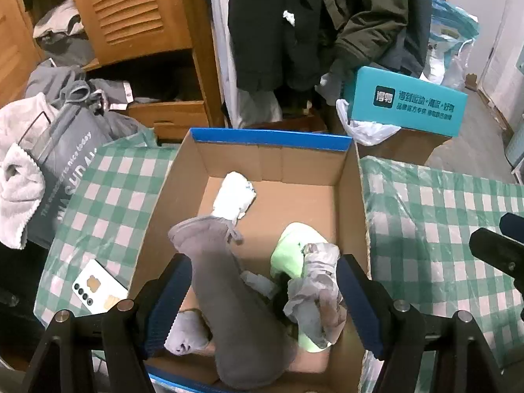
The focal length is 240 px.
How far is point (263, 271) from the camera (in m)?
0.319
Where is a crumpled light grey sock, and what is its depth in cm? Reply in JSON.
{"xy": [317, 291], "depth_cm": 21.8}
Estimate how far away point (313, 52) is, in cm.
50.4
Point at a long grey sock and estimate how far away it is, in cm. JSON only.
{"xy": [233, 301], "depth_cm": 22.4}
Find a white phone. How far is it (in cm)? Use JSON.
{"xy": [100, 289], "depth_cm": 30.2}
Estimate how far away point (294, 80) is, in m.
0.568
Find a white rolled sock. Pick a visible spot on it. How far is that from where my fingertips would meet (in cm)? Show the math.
Where the fingertips would meet: at (262, 255), depth ≈ 13.1 cm
White rolled sock: at (234, 195), depth ≈ 34.5 cm
Ahead = object depth − fingertip depth = 34.5 − 13.1 = 21.4 cm
Right of the fingertips ≈ -4.1 cm
Down from the fingertips ≈ -3.1 cm
Distance = √(ahead² + right² + down²) = √(21.4² + (-4.1)² + (-3.1)²) = 22.0 cm
